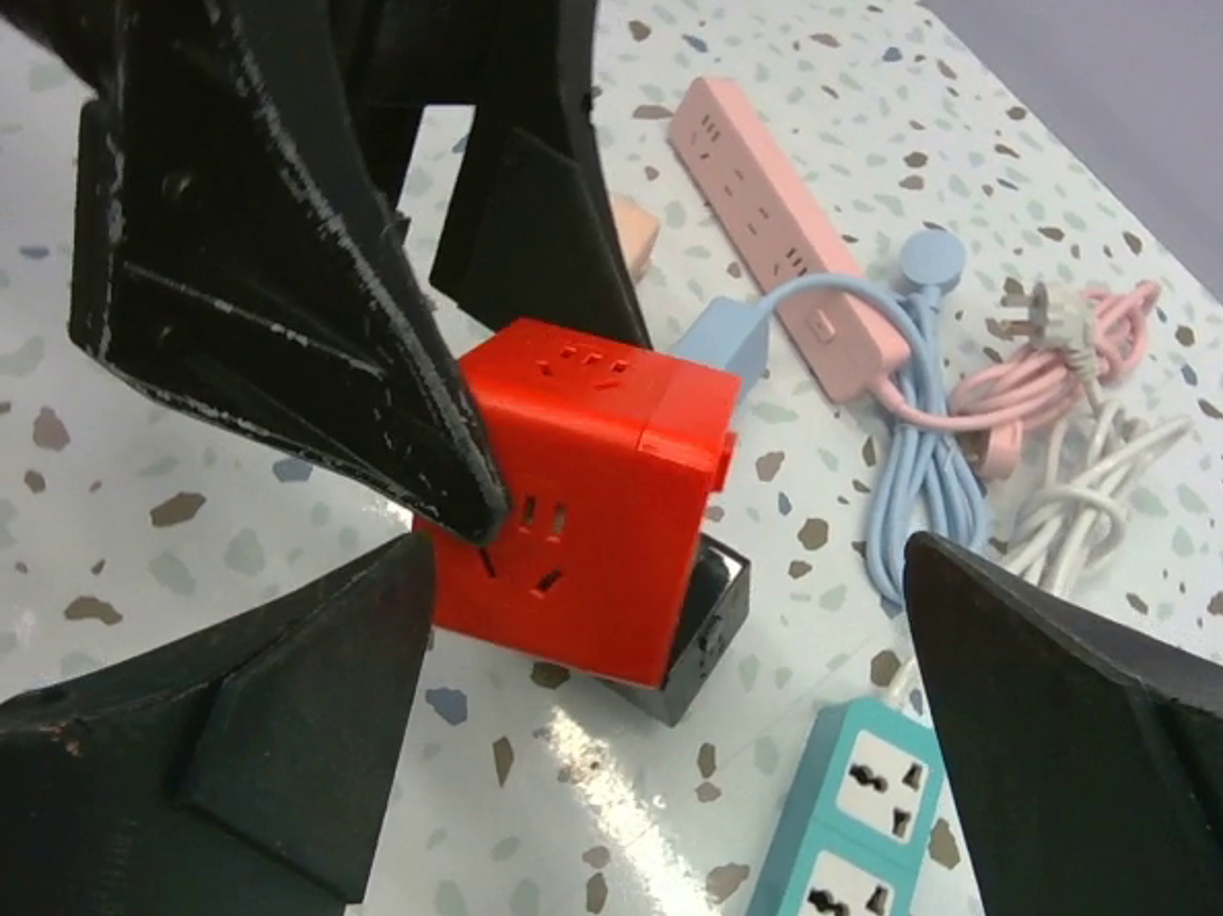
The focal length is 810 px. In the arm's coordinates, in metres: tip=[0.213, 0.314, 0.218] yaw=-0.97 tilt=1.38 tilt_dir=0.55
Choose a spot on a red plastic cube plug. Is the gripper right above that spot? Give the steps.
Red plastic cube plug: pixel (610, 441)
Going straight down, the gripper lands at: (650, 578)
Error right in the image ≈ -0.012 m
Error up in the image ≈ 0.020 m
Image right, in the arm's axes = (cos(yaw), sin(yaw)) = (cos(-0.97), sin(-0.97)) = (0.565, -0.825)
Image up, in the arm's axes = (-sin(yaw), cos(yaw)) = (0.825, 0.565)
Move = error right × image right + error up × image up = -0.012 × (0.565, -0.825) + 0.020 × (0.825, 0.565) = (0.010, 0.021) m
Target = tip + move = (0.213, 0.314) + (0.010, 0.021) = (0.223, 0.335) m
Distance to move = √(0.010² + 0.021²) = 0.023 m
Lined up (within 0.02 m)? 0.023 ≥ 0.02, so no
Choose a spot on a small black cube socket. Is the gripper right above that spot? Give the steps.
Small black cube socket: pixel (715, 608)
Going straight down, the gripper lands at: (650, 578)
Error right in the image ≈ 0.048 m
Error up in the image ≈ 0.033 m, ignoring height (the point only appears below the landing spot because of the viewpoint)
Image right, in the arm's axes = (cos(yaw), sin(yaw)) = (cos(-0.97), sin(-0.97)) = (0.565, -0.825)
Image up, in the arm's axes = (-sin(yaw), cos(yaw)) = (0.825, 0.565)
Move = error right × image right + error up × image up = 0.048 × (0.565, -0.825) + 0.033 × (0.825, 0.565) = (0.054, -0.021) m
Target = tip + move = (0.213, 0.314) + (0.054, -0.021) = (0.267, 0.293) m
Distance to move = √(0.054² + (-0.021)²) = 0.058 m
Lined up (within 0.02 m)? 0.058 ≥ 0.02, so no
